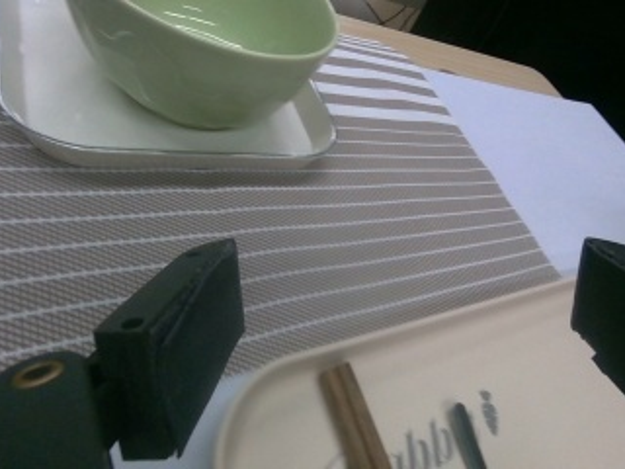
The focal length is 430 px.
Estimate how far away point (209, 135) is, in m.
0.22
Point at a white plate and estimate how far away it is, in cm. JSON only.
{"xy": [79, 116], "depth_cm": 18.9}
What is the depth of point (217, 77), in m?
0.17
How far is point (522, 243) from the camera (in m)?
0.30
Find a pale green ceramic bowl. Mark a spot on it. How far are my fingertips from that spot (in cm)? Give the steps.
Where the fingertips would meet: pixel (403, 262), depth ≈ 11.4 cm
Pale green ceramic bowl: pixel (213, 59), depth ≈ 16.2 cm
Ahead = object depth − fingertip depth = 16.2 − 11.4 = 4.8 cm
Right of the fingertips ≈ -6.9 cm
Down from the fingertips ≈ -7.5 cm
Distance = √(ahead² + right² + down²) = √(4.8² + (-6.9)² + (-7.5)²) = 11.3 cm
